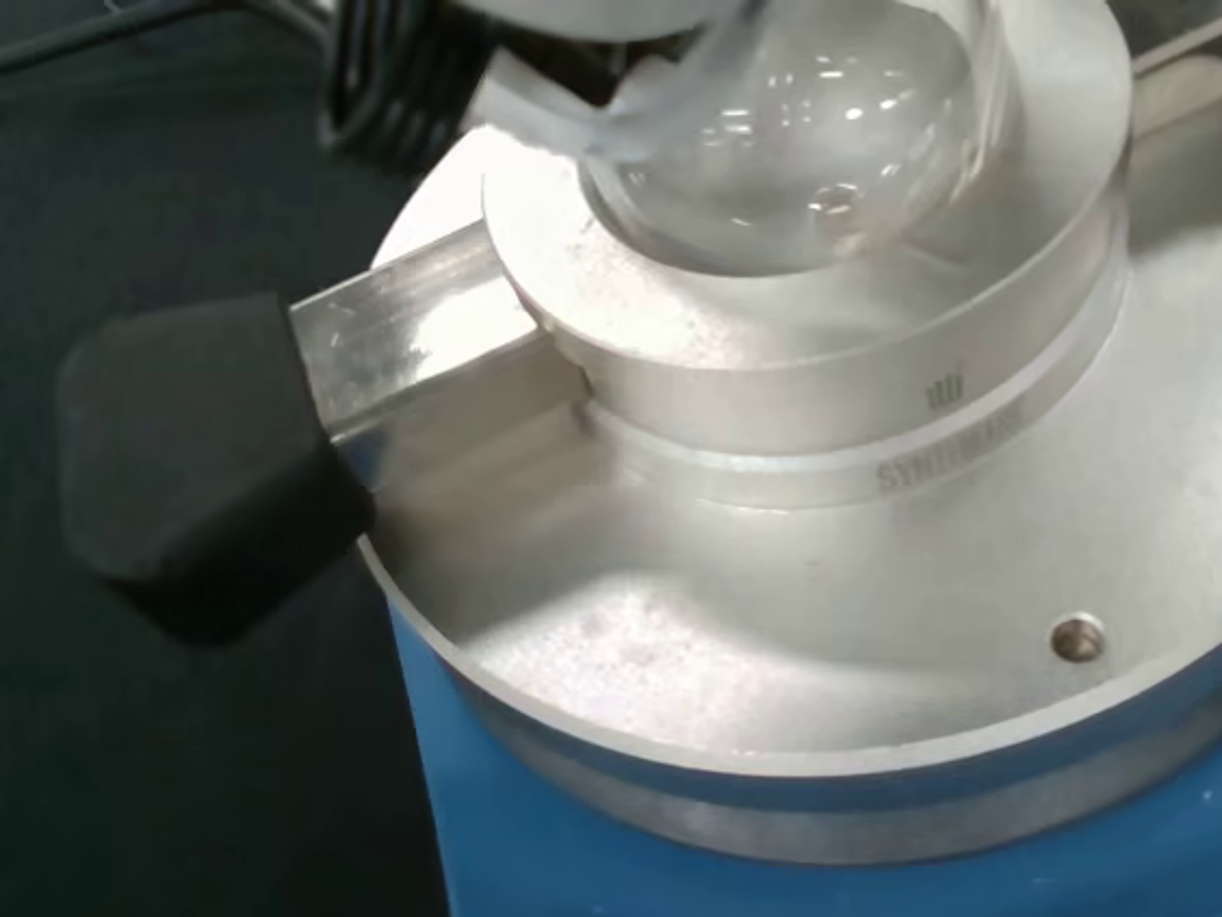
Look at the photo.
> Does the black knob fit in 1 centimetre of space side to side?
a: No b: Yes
a
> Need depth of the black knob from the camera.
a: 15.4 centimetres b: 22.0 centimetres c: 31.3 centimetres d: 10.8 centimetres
a
